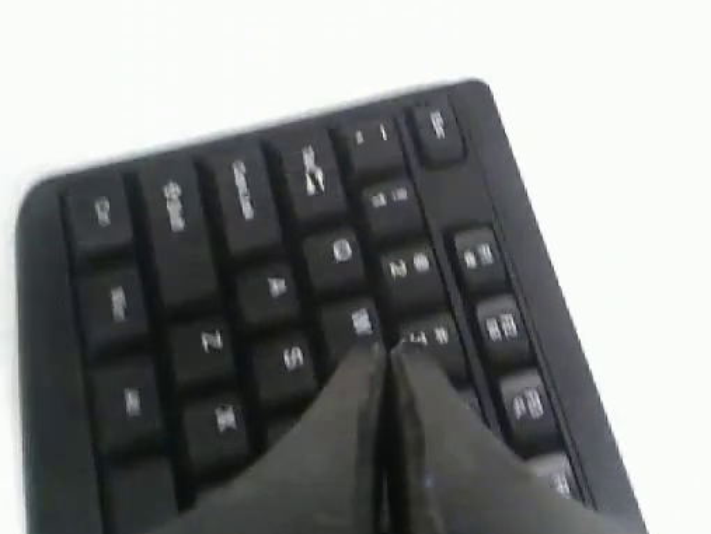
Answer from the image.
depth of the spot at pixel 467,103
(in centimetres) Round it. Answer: roughly 19 centimeters
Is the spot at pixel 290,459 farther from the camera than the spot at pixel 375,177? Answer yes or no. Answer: no
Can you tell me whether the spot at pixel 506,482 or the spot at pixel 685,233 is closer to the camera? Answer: the spot at pixel 506,482
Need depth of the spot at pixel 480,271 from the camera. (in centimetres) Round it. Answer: roughly 18 centimeters
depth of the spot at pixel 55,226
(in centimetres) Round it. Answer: roughly 19 centimeters
